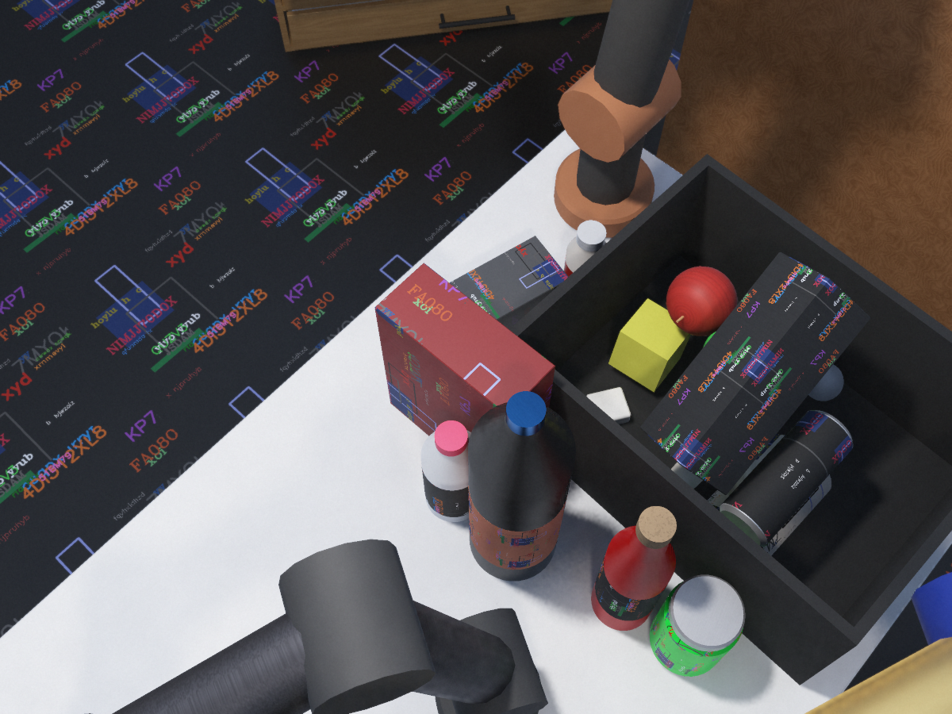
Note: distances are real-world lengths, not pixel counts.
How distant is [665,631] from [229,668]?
0.455 m

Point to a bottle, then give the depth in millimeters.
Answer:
(518, 485), 838 millimeters

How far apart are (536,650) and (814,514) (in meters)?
0.316

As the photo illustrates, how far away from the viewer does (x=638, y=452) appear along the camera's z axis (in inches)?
36.74

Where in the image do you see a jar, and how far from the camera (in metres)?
(697, 625), 0.919 metres

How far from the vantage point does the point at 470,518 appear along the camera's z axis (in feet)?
3.209

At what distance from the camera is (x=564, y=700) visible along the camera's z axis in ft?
3.281

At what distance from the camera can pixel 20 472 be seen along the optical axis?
1.807 metres

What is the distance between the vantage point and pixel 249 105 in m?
2.177

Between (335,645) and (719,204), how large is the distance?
2.252 ft

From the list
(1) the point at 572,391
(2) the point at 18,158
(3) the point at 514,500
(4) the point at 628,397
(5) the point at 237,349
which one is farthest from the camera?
(2) the point at 18,158

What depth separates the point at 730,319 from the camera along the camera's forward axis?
0.952 metres

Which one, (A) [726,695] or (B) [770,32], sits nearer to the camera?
(A) [726,695]

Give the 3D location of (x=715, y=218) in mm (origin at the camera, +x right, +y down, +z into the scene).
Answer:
(254, -147, 1129)

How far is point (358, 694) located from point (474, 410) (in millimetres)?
389

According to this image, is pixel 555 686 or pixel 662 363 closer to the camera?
pixel 555 686

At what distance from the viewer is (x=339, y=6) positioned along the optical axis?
2154 millimetres

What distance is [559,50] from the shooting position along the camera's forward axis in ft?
7.371

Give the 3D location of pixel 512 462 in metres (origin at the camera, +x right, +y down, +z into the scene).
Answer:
(0.028, 0.082, 0.826)
